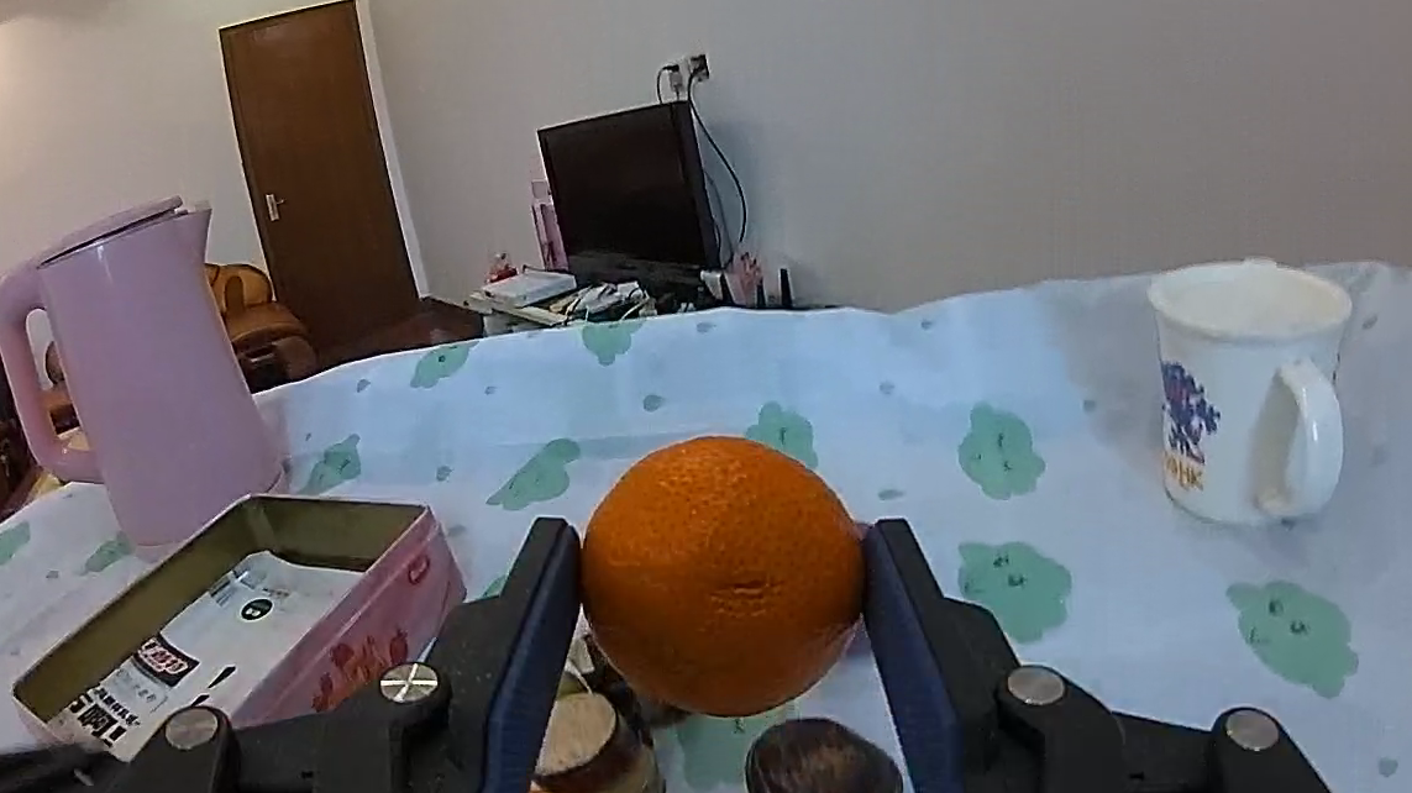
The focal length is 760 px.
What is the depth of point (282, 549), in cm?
38.0
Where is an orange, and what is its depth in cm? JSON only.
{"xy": [723, 570], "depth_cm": 10.2}
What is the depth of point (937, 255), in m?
1.509
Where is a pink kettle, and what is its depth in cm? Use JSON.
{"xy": [174, 430], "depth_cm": 39.8}
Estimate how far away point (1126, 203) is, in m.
1.150
